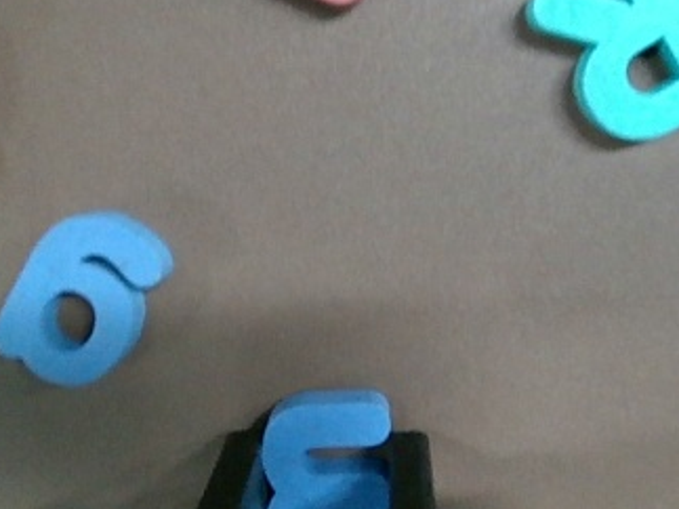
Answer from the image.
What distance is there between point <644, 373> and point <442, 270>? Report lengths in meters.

Roughly 0.044 m in a straight line.

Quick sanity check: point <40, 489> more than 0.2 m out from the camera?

No

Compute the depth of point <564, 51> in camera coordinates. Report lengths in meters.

Estimated at 0.147 m.

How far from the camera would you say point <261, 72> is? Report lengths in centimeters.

Close to 15.1 cm.

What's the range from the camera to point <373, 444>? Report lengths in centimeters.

The depth is 15.2 cm.

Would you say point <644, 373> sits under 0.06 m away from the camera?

No

